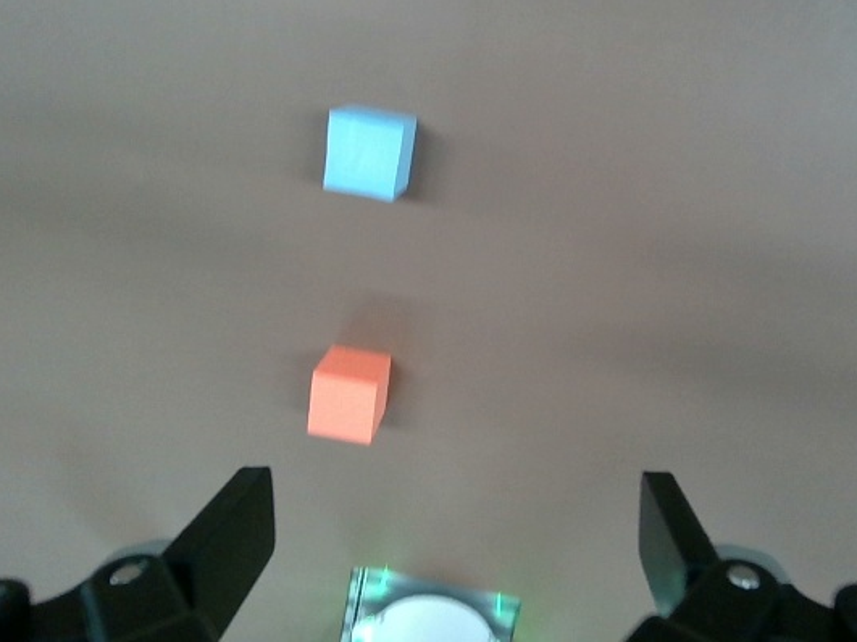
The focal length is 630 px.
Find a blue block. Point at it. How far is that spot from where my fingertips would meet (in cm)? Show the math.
Where the fingertips would meet: at (463, 484), depth ≈ 16.4 cm
Blue block: at (368, 154), depth ≈ 50.4 cm
Ahead = object depth − fingertip depth = 50.4 − 16.4 = 34.0 cm
Right of the fingertips ≈ -9.9 cm
Down from the fingertips ≈ -14.3 cm
Distance = √(ahead² + right² + down²) = √(34.0² + (-9.9)² + (-14.3)²) = 38.2 cm
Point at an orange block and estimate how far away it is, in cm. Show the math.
Location: (351, 376)
Edges: (340, 440), (356, 349)
Size in the image = √((356 − 340)² + (440 − 349)²) = 92 px
Physical size ≈ 8.7 cm
Depth = focal length × physical size ÷ size in the image = 630 × 8.7 ÷ 92 = 59.6 cm
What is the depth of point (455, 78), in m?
0.54
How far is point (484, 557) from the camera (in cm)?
69.3
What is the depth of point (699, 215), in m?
0.57
